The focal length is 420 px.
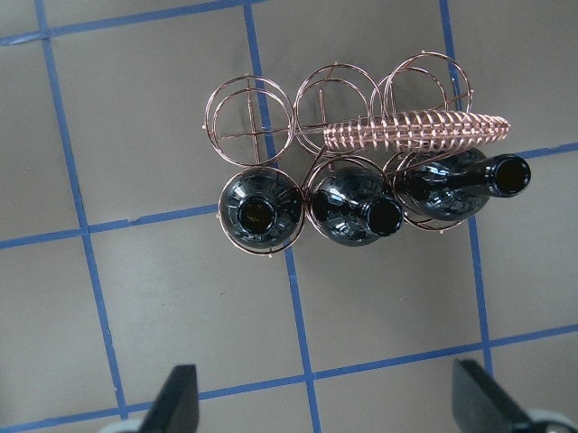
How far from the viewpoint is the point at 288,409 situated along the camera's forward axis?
554 mm

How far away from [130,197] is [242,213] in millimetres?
301

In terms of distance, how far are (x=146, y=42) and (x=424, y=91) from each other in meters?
0.342

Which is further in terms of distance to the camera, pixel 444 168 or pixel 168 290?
pixel 168 290

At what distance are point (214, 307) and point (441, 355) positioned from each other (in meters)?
0.307

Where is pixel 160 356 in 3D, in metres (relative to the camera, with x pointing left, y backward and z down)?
(0.173, -0.539, 0.185)

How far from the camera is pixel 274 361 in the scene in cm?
54.6

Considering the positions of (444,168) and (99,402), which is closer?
(444,168)

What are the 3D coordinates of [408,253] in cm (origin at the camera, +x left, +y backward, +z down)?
(-14.7, -53.8, 5.1)

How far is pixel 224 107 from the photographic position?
1.673ft

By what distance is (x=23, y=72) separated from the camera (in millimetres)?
495

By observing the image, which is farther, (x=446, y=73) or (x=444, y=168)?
(x=446, y=73)

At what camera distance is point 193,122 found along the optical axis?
0.510 metres

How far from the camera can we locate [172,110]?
508 mm

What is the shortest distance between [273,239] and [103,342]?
320 mm

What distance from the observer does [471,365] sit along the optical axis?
13.8 centimetres

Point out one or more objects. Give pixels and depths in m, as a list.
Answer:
- handle (415, 133): 0.198 m
- bottles (356, 209): 0.312 m

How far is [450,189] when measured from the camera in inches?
13.69
